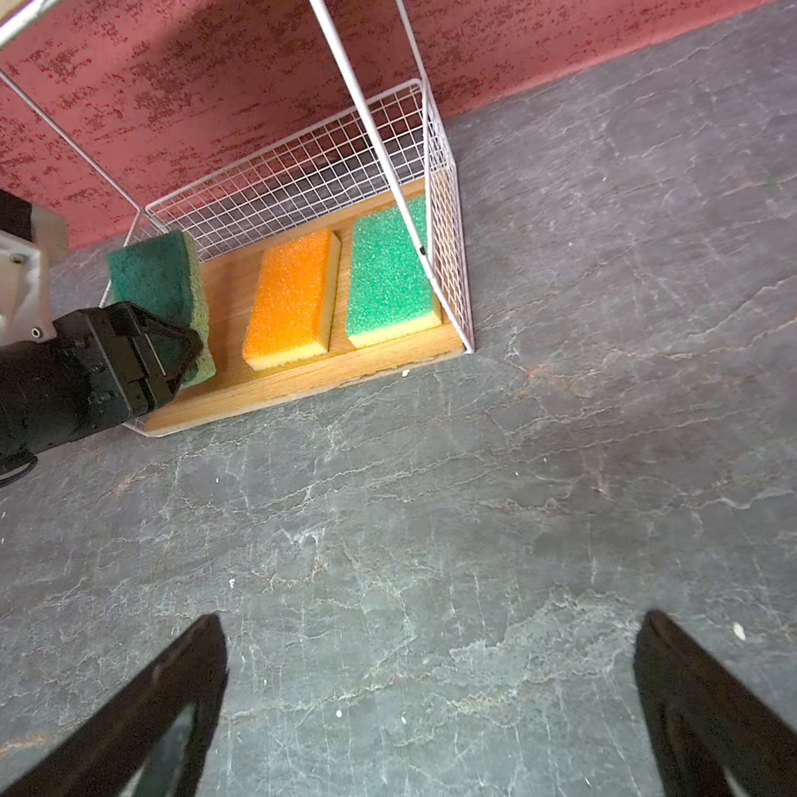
Should the robot move its gripper left or right to get away from the orange sponge at (289,297)?
right
Looking at this image, is the green sponge at (386,273) to the left of the gripper?
yes
